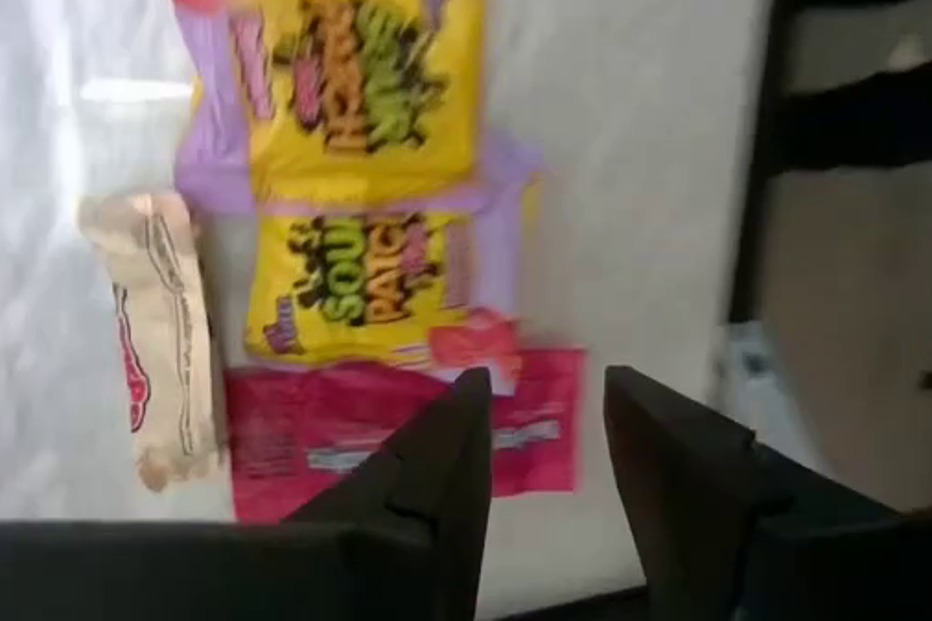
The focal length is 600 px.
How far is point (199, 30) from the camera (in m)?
0.134
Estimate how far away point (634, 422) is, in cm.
8.8
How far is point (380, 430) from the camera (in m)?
0.178
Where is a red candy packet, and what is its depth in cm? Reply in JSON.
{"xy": [314, 419], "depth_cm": 17.0}
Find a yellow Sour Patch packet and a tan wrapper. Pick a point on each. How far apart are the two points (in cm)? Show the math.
Yellow Sour Patch packet: at (363, 277), depth ~ 16.2 cm
Tan wrapper: at (139, 227), depth ~ 14.2 cm
Offset in the image plane ~ 5.1 cm
Depth offset = 16.2 - 14.2 = 2.0 cm
Distance = sqrt(offset in the image plane**2 + depth offset**2) = sqrt(5.1**2 + 2.0**2) = 5.5 cm
